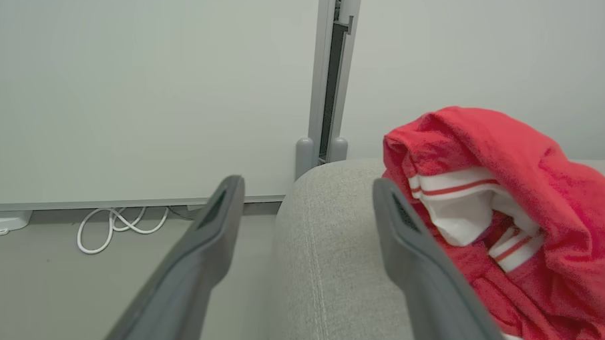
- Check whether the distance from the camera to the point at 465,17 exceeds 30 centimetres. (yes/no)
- Yes.
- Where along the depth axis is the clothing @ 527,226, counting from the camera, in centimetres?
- Approximately 19.8 centimetres.
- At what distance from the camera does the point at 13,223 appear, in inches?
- Approximately 30.3 inches.
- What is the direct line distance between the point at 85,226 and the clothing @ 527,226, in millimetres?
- Approximately 909 millimetres.
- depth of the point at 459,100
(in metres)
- Approximately 0.724 metres.
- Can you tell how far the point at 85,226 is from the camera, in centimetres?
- Approximately 79.9 centimetres.
